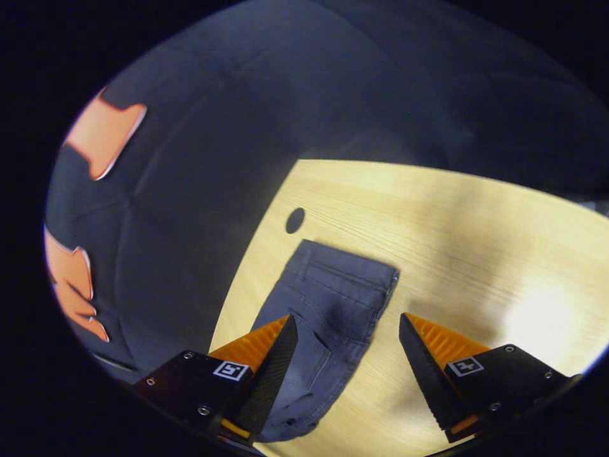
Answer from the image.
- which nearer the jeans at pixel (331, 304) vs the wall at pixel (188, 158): jeans
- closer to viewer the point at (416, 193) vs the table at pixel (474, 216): table at pixel (474, 216)
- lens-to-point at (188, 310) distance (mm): 441
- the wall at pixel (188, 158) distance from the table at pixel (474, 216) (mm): 468
